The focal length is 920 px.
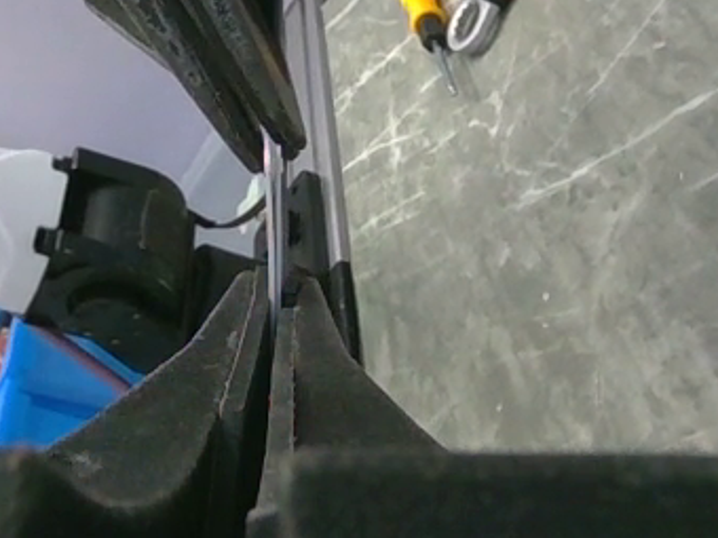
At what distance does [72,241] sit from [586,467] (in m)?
0.40

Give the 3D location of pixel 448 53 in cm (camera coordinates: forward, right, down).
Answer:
(46.0, 4.5, -10.9)

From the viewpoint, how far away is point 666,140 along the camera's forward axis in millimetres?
310

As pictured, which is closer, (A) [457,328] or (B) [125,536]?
(B) [125,536]

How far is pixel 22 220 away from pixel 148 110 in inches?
13.92

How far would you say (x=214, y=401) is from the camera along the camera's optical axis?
0.09 m

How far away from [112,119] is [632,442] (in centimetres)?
56.6

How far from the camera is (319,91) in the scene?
23.38 inches

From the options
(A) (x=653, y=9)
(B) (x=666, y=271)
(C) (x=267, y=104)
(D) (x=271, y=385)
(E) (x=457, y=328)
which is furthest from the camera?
(E) (x=457, y=328)

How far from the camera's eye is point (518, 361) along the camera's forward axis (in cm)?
34.6

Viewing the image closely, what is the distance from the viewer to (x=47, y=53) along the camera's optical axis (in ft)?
2.26

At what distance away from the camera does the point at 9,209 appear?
0.41 m

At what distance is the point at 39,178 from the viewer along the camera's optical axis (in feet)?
1.37

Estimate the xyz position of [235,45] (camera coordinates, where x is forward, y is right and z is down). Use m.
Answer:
(0.160, -0.022, -0.040)

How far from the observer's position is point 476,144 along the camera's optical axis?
1.355 feet

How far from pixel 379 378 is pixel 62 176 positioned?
0.18 meters

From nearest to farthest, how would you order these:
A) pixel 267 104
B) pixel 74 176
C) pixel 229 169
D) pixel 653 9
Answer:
pixel 267 104 → pixel 653 9 → pixel 74 176 → pixel 229 169

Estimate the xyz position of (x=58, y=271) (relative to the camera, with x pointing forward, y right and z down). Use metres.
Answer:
(0.411, -0.137, 0.001)

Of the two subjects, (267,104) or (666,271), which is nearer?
(267,104)

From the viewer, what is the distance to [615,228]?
321 millimetres

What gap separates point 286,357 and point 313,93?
51.2 centimetres

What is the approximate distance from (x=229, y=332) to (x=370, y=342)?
33.3cm

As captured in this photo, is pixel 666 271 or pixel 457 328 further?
pixel 457 328
